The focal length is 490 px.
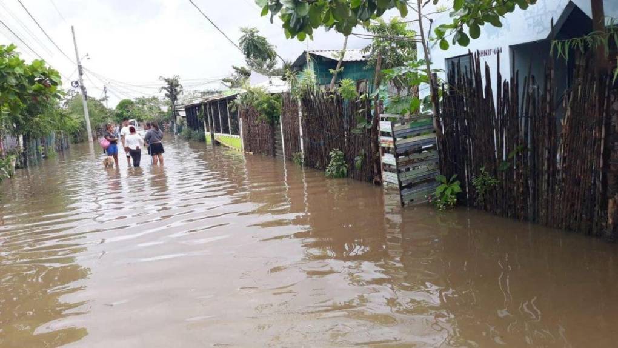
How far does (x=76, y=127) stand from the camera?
99.0ft

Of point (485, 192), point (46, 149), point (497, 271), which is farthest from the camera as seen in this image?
point (46, 149)

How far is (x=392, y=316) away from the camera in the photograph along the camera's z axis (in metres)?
3.81

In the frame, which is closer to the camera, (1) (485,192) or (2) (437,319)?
(2) (437,319)

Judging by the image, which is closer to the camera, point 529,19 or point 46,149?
point 529,19

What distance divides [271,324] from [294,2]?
2441 mm

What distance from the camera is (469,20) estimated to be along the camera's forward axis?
222 inches

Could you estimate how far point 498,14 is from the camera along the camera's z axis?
5.60 meters

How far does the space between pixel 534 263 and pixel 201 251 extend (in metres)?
3.64

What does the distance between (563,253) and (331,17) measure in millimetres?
3254

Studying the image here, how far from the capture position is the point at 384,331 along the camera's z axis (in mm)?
3568

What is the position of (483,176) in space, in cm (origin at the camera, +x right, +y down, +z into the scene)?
(232, 4, 650)

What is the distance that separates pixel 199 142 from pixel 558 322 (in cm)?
3097

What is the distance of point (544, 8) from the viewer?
288 inches

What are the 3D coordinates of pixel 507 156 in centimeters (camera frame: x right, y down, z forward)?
(244, -21, 602)

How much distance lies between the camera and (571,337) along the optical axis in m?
3.29

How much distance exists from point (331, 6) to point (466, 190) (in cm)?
404

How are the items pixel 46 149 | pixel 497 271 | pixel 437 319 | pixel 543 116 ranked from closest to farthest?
pixel 437 319
pixel 497 271
pixel 543 116
pixel 46 149

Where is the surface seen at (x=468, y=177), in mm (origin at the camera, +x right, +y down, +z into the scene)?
(2223, 47, 6832)

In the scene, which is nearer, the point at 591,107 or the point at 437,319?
the point at 437,319

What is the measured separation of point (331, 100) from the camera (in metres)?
10.4

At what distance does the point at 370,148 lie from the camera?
926cm

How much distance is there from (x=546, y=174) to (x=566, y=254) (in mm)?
1082
